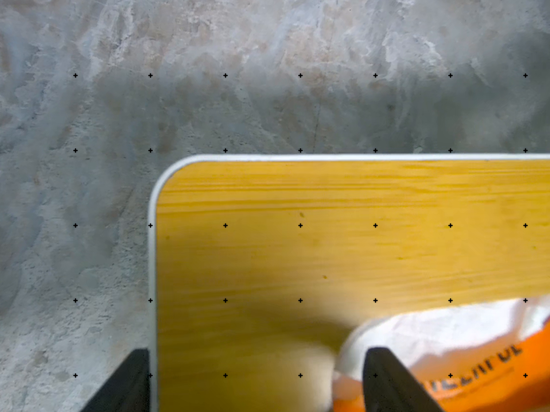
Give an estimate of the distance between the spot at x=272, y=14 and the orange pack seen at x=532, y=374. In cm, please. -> About 20.2 cm, straight-line.
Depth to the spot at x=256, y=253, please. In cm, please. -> I'd estimate 9.0 cm.
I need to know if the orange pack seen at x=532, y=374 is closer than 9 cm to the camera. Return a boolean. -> False
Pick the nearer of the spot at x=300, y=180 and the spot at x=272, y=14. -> That would be the spot at x=300, y=180.
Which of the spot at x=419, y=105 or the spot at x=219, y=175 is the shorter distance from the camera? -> That's the spot at x=219, y=175.
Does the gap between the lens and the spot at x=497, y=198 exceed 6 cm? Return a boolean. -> True
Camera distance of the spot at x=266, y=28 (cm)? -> Depth: 19.2 cm.
